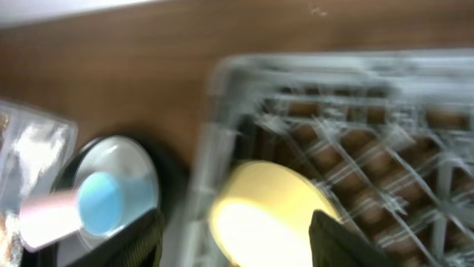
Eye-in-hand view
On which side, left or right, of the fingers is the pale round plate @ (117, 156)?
I'd say left.
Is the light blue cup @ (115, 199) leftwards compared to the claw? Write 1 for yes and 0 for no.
1
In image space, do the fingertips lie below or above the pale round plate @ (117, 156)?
In the camera image, the fingertips are below the pale round plate @ (117, 156).
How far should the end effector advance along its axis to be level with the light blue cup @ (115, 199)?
17.0cm.
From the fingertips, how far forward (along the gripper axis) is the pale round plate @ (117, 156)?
Roughly 28.2cm.
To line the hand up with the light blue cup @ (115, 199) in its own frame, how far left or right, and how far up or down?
It's 15.3cm to the left and 13.3cm down in the gripper's frame.
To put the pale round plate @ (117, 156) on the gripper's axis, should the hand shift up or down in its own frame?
Move the gripper down.
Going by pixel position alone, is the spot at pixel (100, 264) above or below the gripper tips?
In the photo, the spot at pixel (100, 264) is below the gripper tips.
